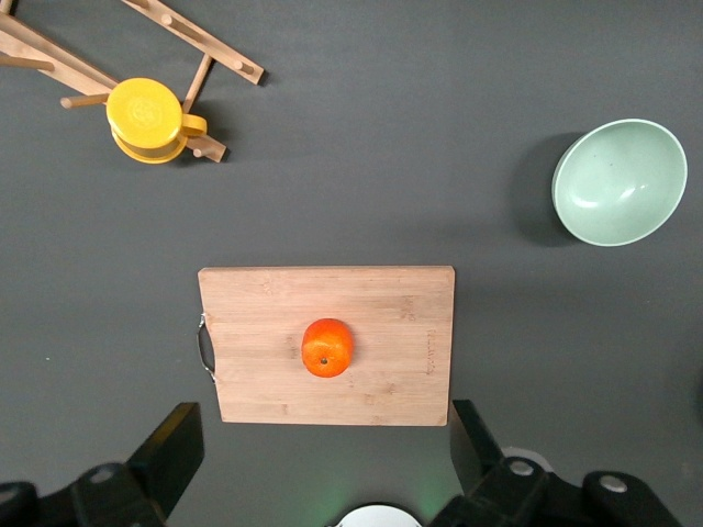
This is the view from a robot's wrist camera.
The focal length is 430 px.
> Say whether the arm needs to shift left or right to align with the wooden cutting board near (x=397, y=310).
Pretty sure it's right.
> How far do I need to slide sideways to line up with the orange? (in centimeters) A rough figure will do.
Looks like 2 cm to the left.
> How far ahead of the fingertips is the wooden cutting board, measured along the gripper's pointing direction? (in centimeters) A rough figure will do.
The wooden cutting board is 39 cm ahead.
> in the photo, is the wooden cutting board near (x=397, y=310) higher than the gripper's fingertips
Yes.
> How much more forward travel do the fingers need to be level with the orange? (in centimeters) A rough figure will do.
35 cm or so.
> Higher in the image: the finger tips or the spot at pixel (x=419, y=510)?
The finger tips are higher in the image.
